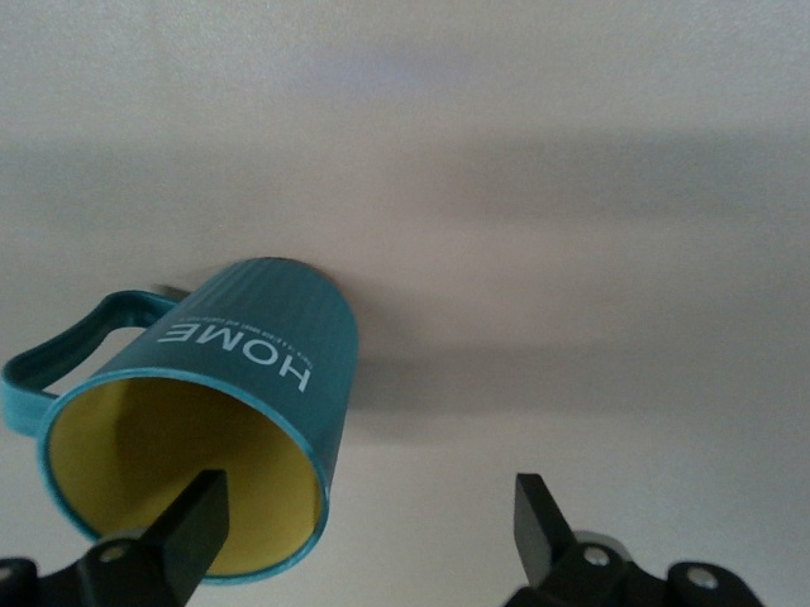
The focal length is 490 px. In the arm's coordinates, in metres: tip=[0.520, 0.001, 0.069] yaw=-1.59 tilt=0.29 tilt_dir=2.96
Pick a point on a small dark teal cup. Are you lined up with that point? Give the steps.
Small dark teal cup: pixel (234, 380)
Going straight down, the gripper lands at: (390, 371)
Gap right in the image ≈ -0.034 m
Gap up in the image ≈ 0.050 m
Image right, in the arm's axes = (cos(yaw), sin(yaw)) = (cos(-1.59), sin(-1.59)) = (-0.019, -1.000)
Image up, in the arm's axes = (-sin(yaw), cos(yaw)) = (1.000, -0.019)
Move = gap right × image right + gap up × image up = -0.034 × (-0.019, -1.000) + 0.050 × (1.000, -0.019) = (0.051, 0.033) m
New position = tip + move = (0.520, 0.001) + (0.051, 0.033) = (0.571, 0.034) m
Length of the move = √(0.051² + 0.033²) = 0.061 m
Lined up (within 0.02 m)? 0.061 ≥ 0.02, so no
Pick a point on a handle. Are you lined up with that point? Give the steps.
Handle: pixel (38, 367)
Going straight down, the gripper lands at: (390, 371)
Gap right in the image ≈ -0.108 m
Gap up in the image ≈ 0.041 m
Image right, in the arm's axes = (cos(yaw), sin(yaw)) = (cos(-1.59), sin(-1.59)) = (-0.019, -1.000)
Image up, in the arm's axes = (-sin(yaw), cos(yaw)) = (1.000, -0.019)
Move = gap right × image right + gap up × image up = -0.108 × (-0.019, -1.000) + 0.041 × (1.000, -0.019) = (0.043, 0.107) m
New position = tip + move = (0.520, 0.001) + (0.043, 0.107) = (0.563, 0.108) m
Length of the move = √(0.043² + 0.107²) = 0.115 m
Lined up (within 0.02 m)? 0.115 ≥ 0.02, so no
